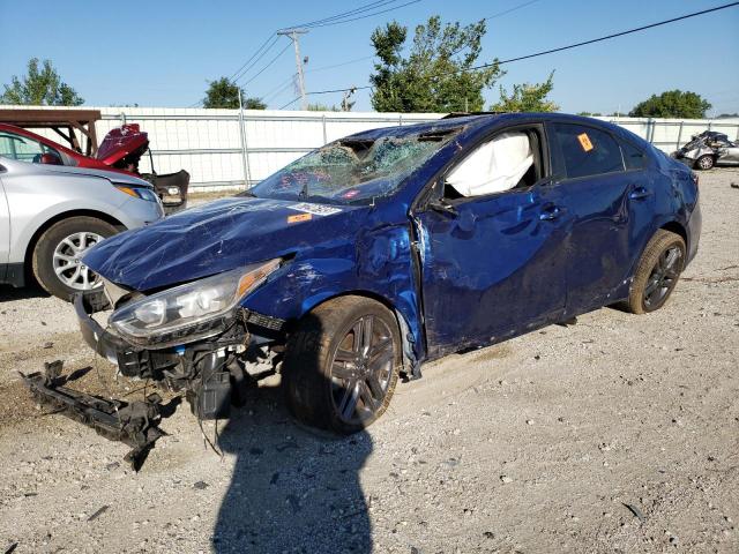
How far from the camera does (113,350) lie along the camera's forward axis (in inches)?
94.3

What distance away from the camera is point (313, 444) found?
277 cm

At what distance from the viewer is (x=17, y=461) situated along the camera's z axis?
2678mm

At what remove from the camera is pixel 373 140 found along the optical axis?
386 cm

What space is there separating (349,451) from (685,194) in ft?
11.9

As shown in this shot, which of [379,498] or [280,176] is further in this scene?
[280,176]

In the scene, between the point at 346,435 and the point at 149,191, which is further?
the point at 149,191

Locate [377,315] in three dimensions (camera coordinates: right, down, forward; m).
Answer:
(0.04, 0.20, 2.80)

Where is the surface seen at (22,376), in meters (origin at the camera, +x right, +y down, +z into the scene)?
(-2.02, 0.58, 3.12)

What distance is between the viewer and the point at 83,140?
11.0 meters

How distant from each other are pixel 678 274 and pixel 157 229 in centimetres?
423

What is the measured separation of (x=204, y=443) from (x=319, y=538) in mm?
952

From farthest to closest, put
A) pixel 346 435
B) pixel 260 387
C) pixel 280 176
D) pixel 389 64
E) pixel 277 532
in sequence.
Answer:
pixel 389 64, pixel 280 176, pixel 260 387, pixel 346 435, pixel 277 532

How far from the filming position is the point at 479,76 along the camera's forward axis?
3441 cm

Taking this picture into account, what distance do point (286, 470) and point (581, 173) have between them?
276 cm

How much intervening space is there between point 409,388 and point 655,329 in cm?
223

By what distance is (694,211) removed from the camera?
4.64 meters

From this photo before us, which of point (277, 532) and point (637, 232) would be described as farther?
point (637, 232)

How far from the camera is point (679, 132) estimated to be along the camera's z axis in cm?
2709

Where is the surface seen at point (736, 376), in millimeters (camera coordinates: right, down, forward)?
(2341, 638, 3424)

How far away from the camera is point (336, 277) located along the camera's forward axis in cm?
264

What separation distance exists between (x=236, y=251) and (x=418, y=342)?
3.68 ft

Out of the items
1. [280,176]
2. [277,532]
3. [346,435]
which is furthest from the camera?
[280,176]
